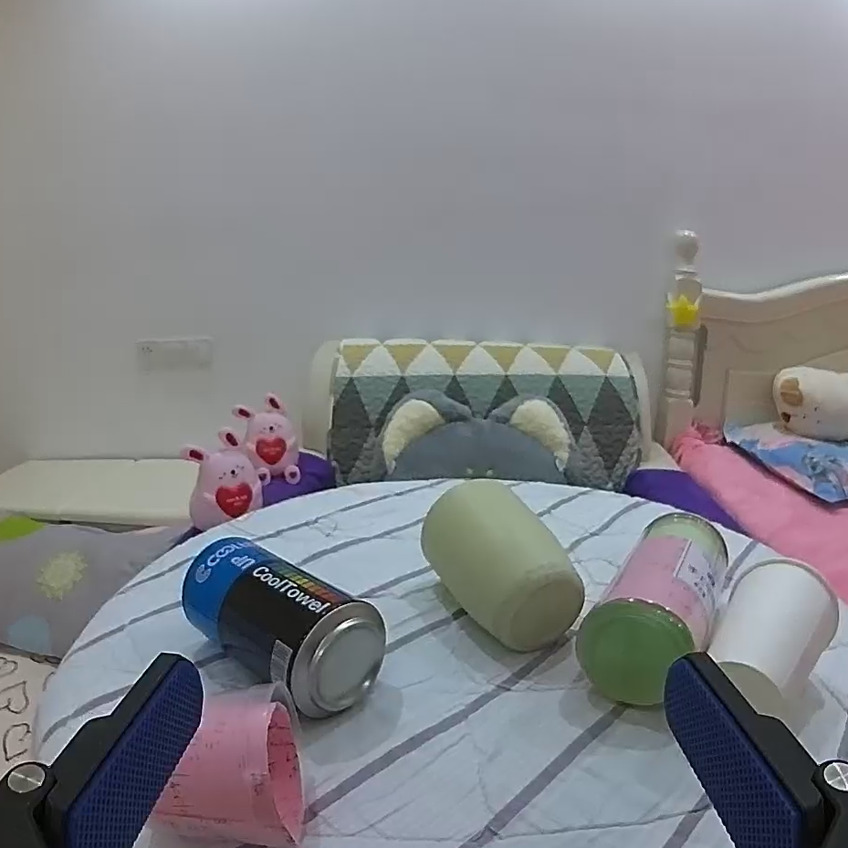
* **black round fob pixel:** black round fob not visible
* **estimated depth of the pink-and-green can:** 0.250m
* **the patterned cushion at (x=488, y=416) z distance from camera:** 1.077m
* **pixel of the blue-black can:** (x=287, y=617)
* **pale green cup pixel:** (x=502, y=576)
